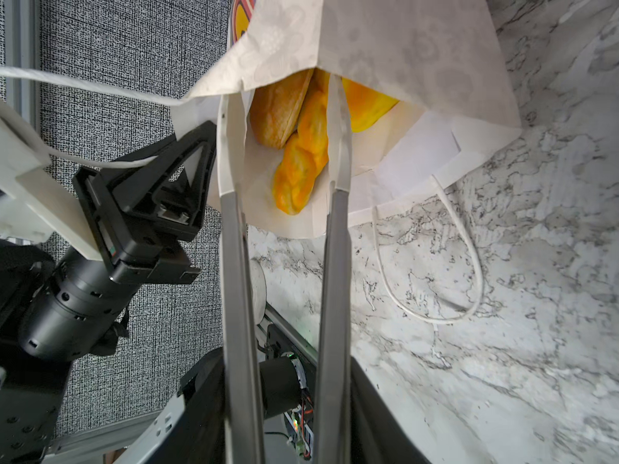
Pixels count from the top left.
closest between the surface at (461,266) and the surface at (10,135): The surface at (10,135).
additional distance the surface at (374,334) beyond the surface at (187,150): 10 centimetres.
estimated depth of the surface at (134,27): 46 centimetres.
